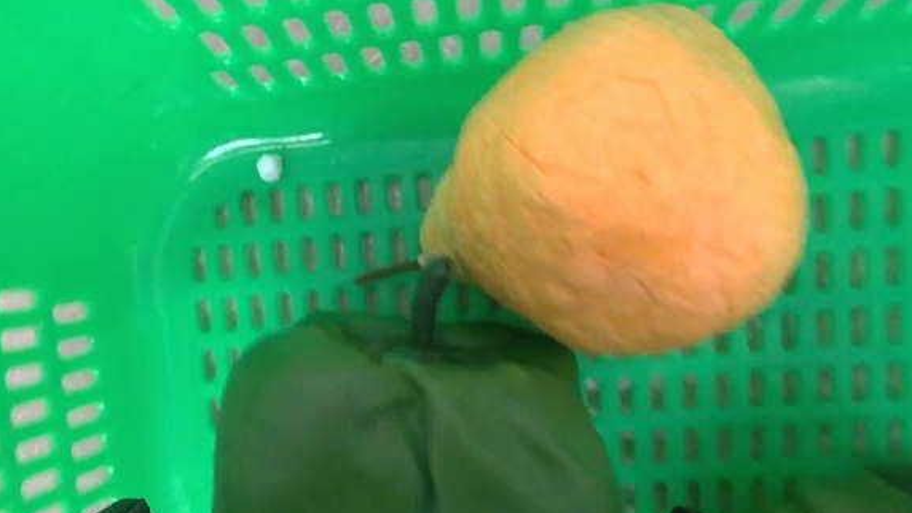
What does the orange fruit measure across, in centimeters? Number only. 4.8
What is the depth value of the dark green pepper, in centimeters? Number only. 8.8
